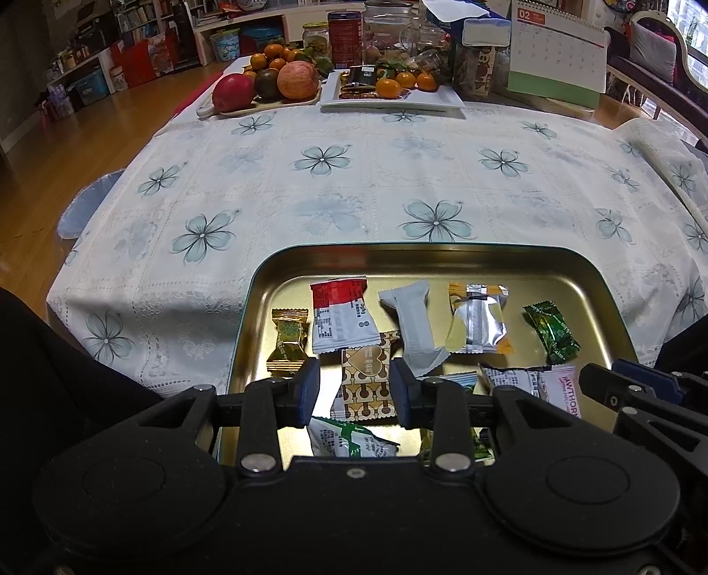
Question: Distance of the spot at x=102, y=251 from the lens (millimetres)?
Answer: 331 millimetres or so.

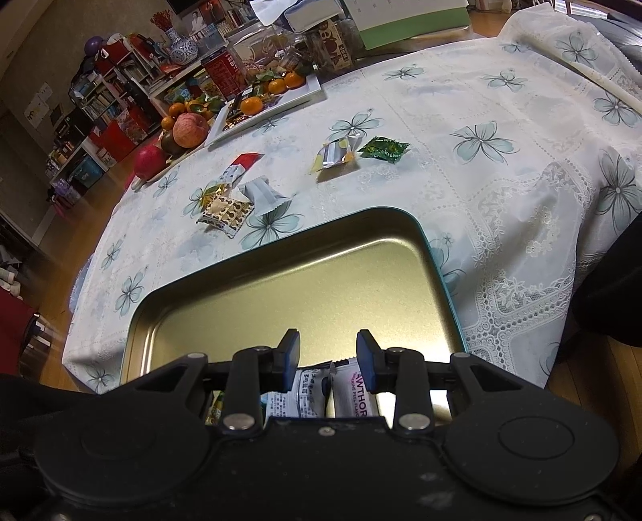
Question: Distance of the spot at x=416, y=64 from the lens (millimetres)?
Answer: 445 millimetres or so.

